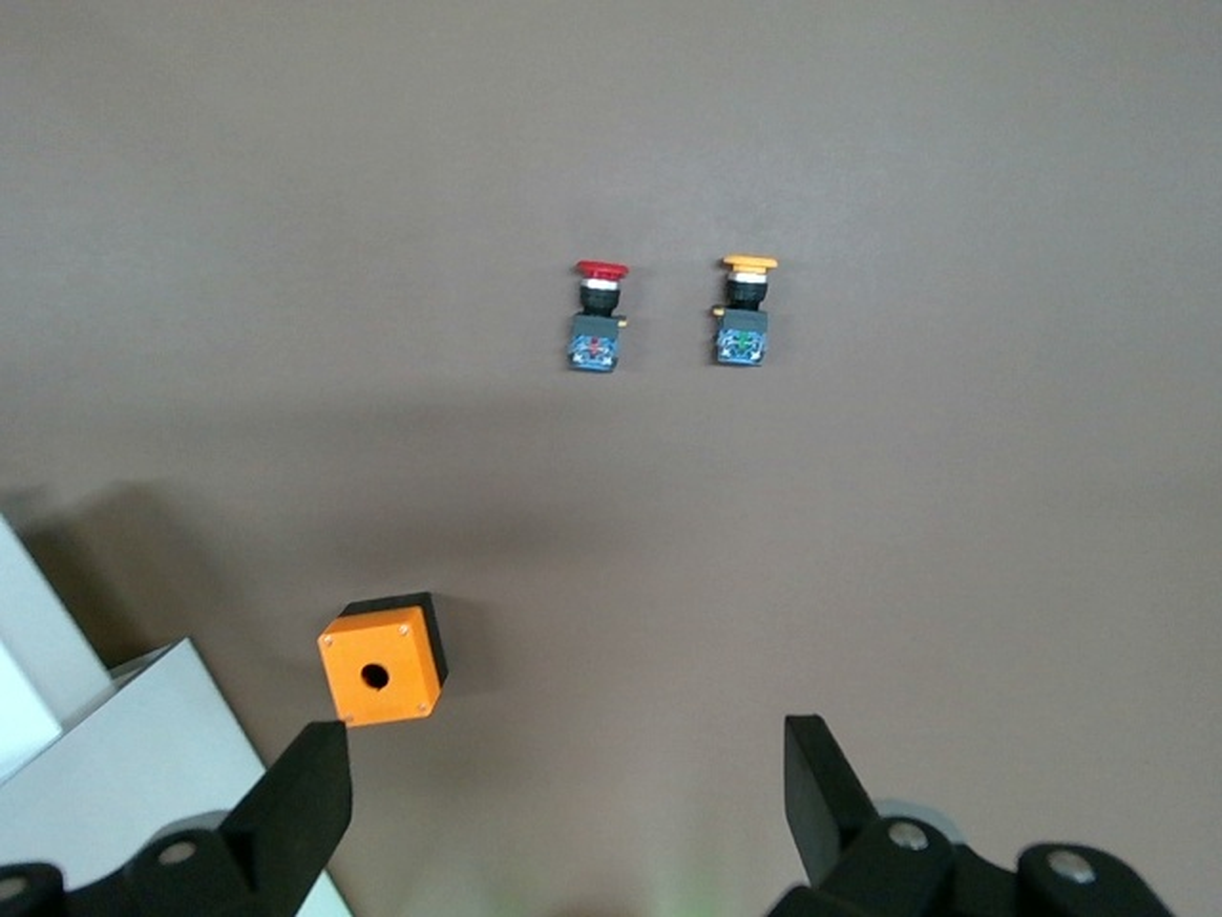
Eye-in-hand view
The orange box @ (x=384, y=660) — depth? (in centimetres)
55.3 cm

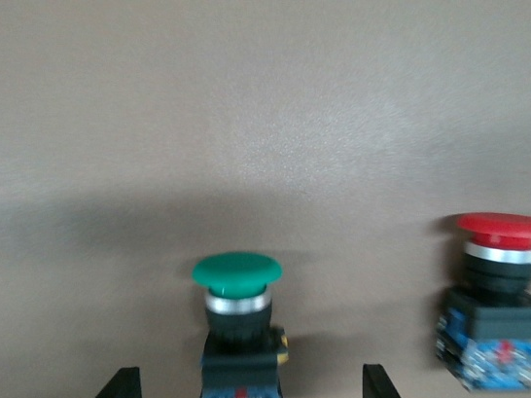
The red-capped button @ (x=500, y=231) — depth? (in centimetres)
15.6 cm

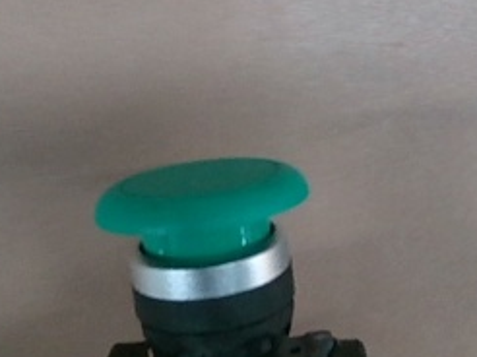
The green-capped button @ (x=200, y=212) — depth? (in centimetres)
12.6 cm

